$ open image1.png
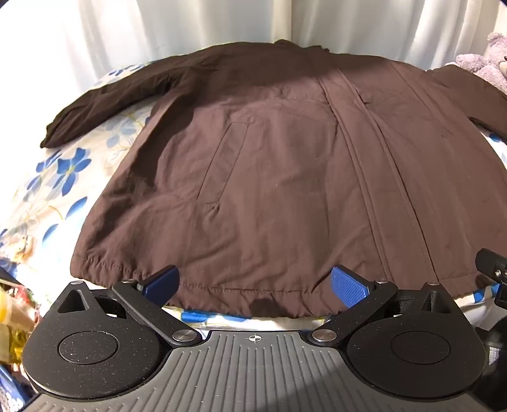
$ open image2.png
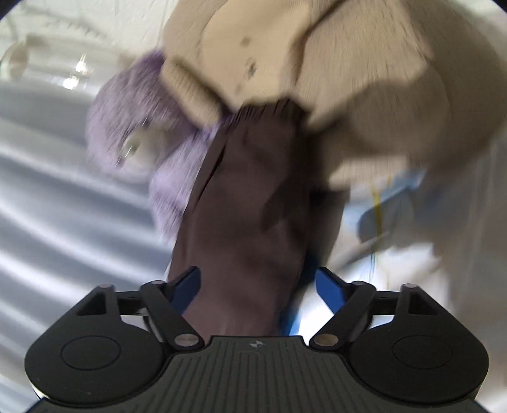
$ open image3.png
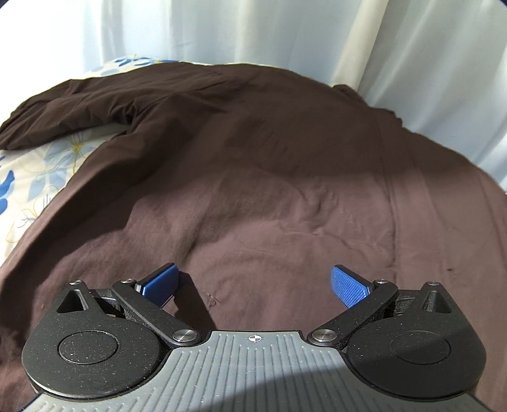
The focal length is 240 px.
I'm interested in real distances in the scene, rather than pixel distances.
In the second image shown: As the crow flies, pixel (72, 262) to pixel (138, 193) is 21.2cm.
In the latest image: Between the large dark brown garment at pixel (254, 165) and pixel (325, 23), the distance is 35.3cm.
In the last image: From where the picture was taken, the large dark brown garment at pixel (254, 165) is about 22.5cm away.
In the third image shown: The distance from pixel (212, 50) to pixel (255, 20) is 13.3cm.
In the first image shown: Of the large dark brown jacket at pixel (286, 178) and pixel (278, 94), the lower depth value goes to the large dark brown jacket at pixel (286, 178).
